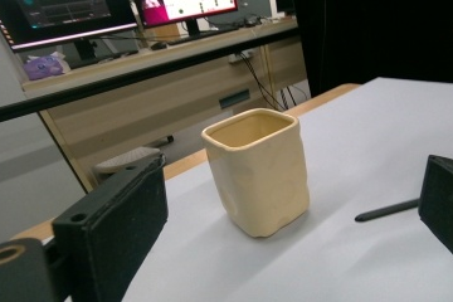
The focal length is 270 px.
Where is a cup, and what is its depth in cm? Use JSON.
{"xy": [258, 170], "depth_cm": 24.1}
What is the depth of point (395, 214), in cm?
27.8
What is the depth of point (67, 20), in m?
1.377
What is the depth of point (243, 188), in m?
0.248
